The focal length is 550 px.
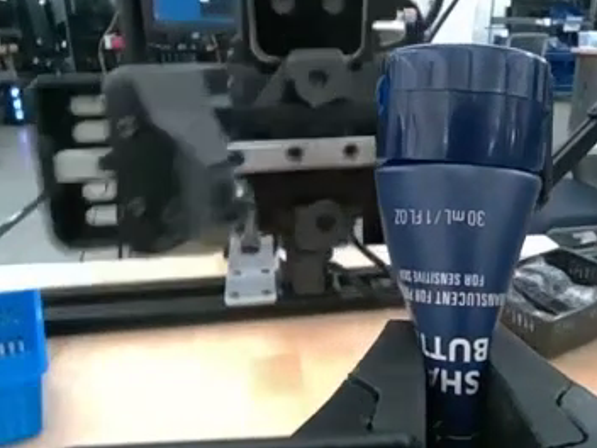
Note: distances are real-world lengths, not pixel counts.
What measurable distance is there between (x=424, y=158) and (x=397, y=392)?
0.038 m

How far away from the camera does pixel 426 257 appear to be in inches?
3.40

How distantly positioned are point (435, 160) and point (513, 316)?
43.3 cm

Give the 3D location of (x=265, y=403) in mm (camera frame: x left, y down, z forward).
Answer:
(24, 141, 439)

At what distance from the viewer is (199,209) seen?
15.5cm

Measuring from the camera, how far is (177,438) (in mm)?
414

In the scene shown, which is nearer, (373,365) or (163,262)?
(373,365)

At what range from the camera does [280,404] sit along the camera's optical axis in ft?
1.429

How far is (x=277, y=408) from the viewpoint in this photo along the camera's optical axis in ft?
1.422

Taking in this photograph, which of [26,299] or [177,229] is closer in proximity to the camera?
[177,229]

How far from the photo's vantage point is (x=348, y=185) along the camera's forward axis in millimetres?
220

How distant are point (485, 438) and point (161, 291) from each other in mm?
548

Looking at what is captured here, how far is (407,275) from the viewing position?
3.49 inches

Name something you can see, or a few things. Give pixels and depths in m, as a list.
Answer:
- dark blue travel-size tube (462, 196): 0.084 m

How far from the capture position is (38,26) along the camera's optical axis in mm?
5097

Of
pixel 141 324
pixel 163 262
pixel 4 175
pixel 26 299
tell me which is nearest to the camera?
pixel 26 299

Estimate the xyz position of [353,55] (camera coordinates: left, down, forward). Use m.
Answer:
(-0.023, -0.068, 0.221)

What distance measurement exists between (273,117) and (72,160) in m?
0.069
